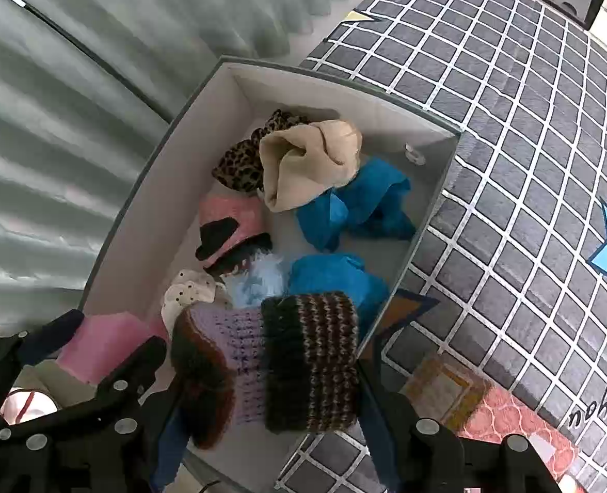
- distance between point (x=171, y=291) and the orange packet at (x=449, y=388): 19.9cm.
- distance between point (x=495, y=106) and point (x=269, y=346): 33.5cm.
- farther of the orange packet at (x=449, y=388) and point (x=171, y=291): Point (x=171, y=291).
- dist point (x=83, y=332) to point (x=109, y=262): 8.0cm.
- point (x=286, y=356) distance to camera: 9.7cm.
- sensor-to-point (x=114, y=52) distance: 49.4cm.
